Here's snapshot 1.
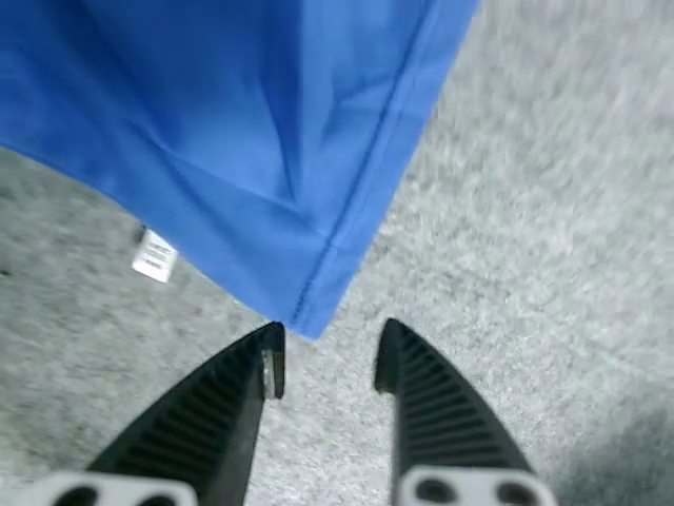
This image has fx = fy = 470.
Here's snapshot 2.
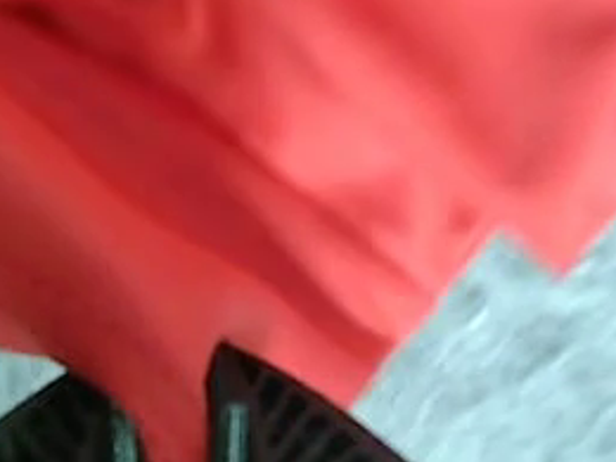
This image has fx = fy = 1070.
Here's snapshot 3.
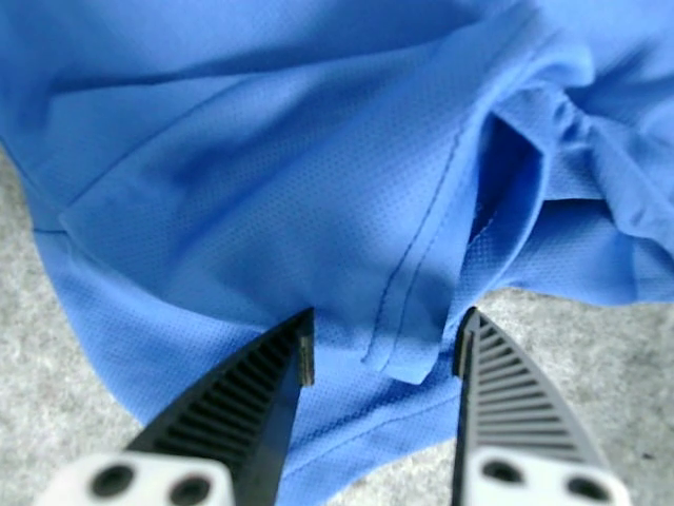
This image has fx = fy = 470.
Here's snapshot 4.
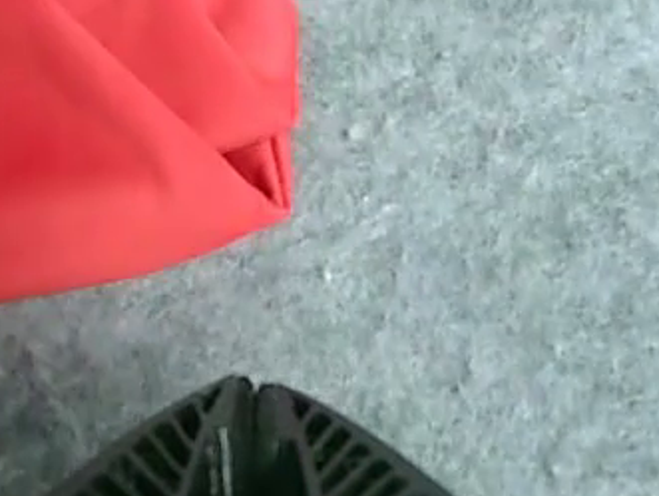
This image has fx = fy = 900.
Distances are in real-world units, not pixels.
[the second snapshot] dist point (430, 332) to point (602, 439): 0.04 meters
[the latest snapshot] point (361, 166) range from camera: 0.22 meters
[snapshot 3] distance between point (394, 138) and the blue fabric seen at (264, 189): 0.04 meters
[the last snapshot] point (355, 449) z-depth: 0.11 meters
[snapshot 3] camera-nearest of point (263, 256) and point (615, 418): point (263, 256)
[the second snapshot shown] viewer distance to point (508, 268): 0.18 meters
